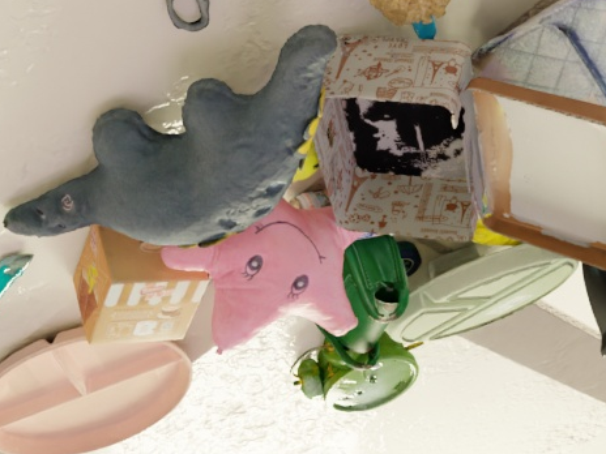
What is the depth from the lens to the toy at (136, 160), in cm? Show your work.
Opposite edges: (3, 223), (323, 86)
Real span across the line of sight ≈ 28.4 cm
Span in the image = √((323 - 3)² + (223 - 86)²) = 348 px
Focal length ≈ 1200 px
Distance = focal length · real span / span in the image = 1200 · 28.4 / 348 = 97.9 cm
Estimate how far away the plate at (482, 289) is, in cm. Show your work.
Opposite edges: (388, 333), (579, 263)
Real span across the line of sight ≈ 21.7 cm
Span in the image = √((579 - 388)² + (333 - 263)²) = 203 px
Distance = focal length · real span / span in the image = 1200 · 21.7 / 203 = 128.3 cm
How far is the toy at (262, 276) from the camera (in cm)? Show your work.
Opposite edges: (160, 254), (345, 254)
Real span across the line of sight ≈ 16.6 cm
Span in the image = 345 - 160 = 185 px
Distance = focal length · real span / span in the image = 1200 · 16.6 / 185 = 107.7 cm
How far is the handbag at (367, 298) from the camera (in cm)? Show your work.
Opposite edges: (388, 236), (352, 366)
Real span across the line of sight ≈ 13.6 cm
Span in the image = √((388 - 352)² + (366 - 236)²) = 135 px
Distance = focal length · real span / span in the image = 1200 · 13.6 / 135 = 120.9 cm
